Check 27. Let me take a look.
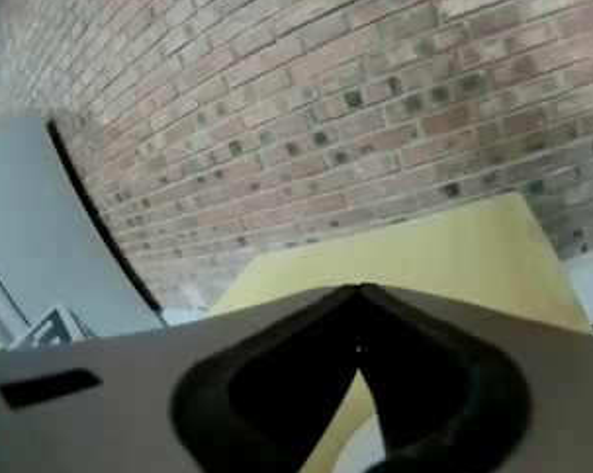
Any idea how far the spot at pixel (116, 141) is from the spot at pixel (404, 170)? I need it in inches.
41.1 inches
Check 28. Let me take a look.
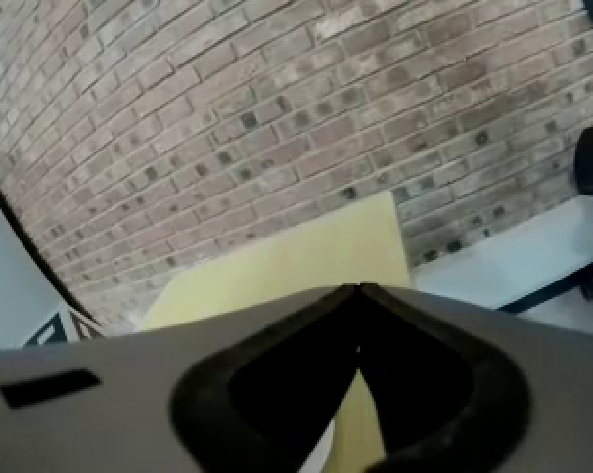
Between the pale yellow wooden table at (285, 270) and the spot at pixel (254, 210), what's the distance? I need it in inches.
15.0 inches
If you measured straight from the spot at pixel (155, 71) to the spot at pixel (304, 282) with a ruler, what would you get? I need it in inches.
26.5 inches
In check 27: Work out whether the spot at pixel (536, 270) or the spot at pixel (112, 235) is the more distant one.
the spot at pixel (112, 235)
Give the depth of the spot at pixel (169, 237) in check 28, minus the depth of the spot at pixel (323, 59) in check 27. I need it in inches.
17.3 inches
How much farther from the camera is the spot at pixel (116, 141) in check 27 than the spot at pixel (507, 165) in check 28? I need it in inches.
15.4 inches
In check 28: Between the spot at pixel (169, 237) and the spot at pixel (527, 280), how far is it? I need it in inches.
46.6 inches
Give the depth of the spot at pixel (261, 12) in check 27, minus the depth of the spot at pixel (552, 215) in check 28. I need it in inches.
-5.1 inches
